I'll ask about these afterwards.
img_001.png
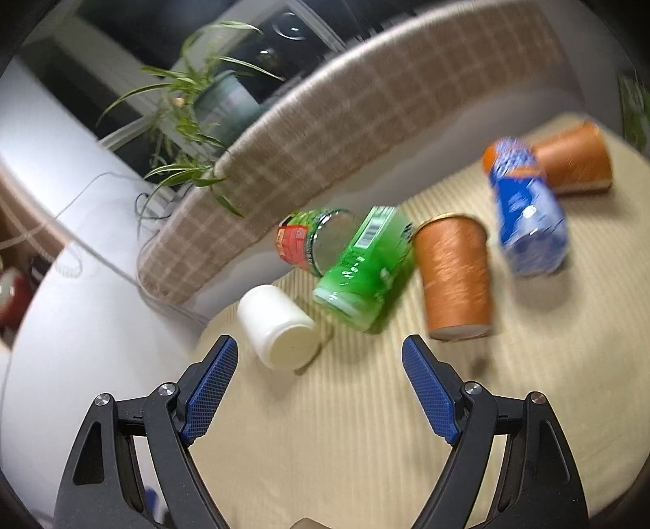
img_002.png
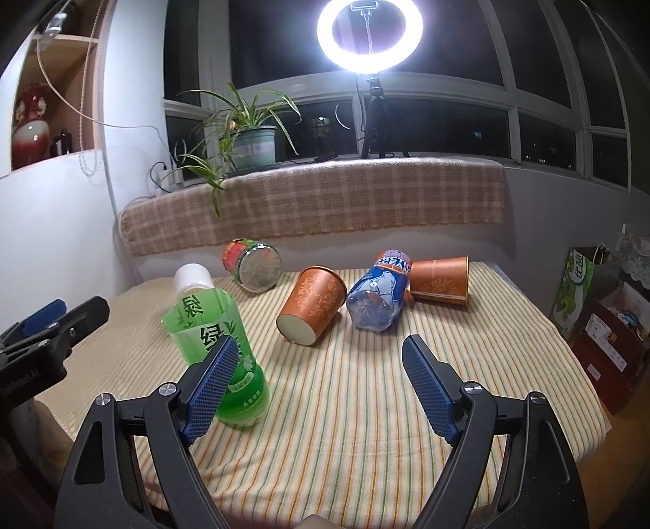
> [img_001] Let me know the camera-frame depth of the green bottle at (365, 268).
0.222 m.
